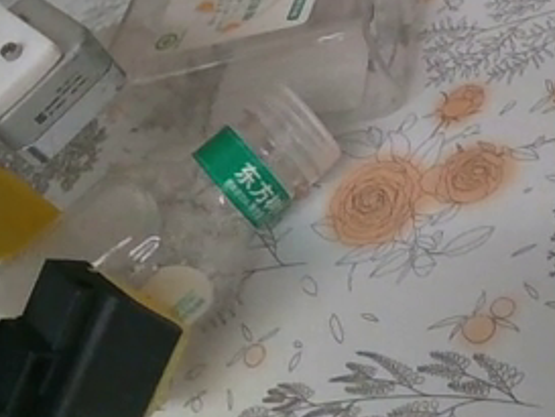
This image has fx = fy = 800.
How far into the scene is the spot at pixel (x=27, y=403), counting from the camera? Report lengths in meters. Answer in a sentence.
The distance between the lens and the spot at pixel (x=27, y=403) is 0.25 m.

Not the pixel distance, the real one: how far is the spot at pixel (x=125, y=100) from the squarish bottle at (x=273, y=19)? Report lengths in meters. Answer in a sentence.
A string stretched from the spot at pixel (x=125, y=100) to the squarish bottle at (x=273, y=19) would measure 0.14 m.

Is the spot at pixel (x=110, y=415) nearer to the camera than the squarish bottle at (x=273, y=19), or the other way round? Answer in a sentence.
For the squarish bottle at (x=273, y=19) versus the spot at pixel (x=110, y=415), closer to the camera is the spot at pixel (x=110, y=415).

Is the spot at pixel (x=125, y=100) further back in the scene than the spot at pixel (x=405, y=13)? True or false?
true

